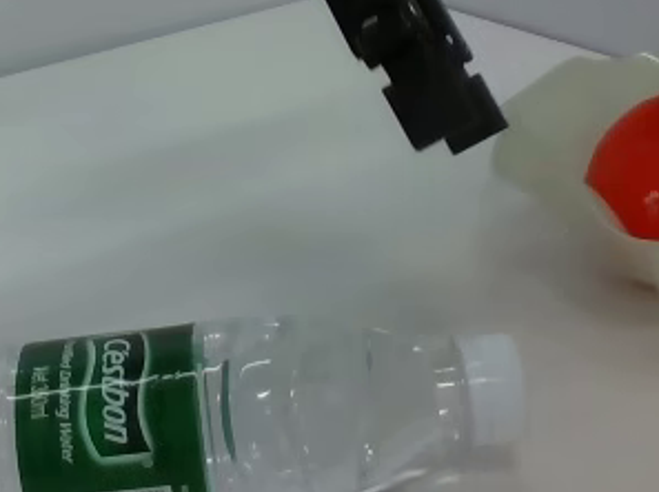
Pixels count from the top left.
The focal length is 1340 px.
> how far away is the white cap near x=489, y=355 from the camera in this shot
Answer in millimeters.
around 406 millimeters
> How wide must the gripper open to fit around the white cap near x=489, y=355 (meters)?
around 0.015 meters
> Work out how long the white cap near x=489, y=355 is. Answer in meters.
around 0.033 meters
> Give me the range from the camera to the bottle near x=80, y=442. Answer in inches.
around 15.4 inches
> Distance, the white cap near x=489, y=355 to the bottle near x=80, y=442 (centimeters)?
around 12.5 centimeters
